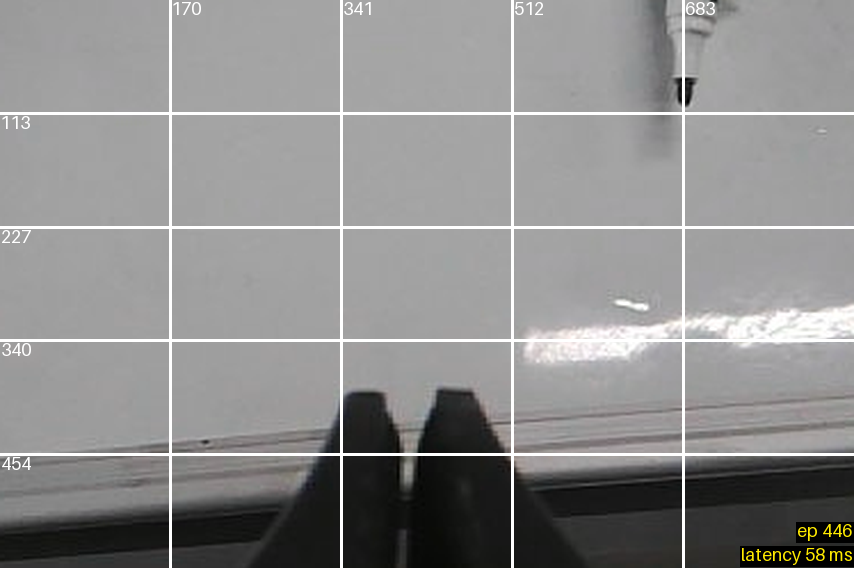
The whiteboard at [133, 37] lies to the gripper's left.
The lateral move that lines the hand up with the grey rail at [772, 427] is 4.2 inches right.
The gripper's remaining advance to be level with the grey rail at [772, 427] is 6.9 inches.
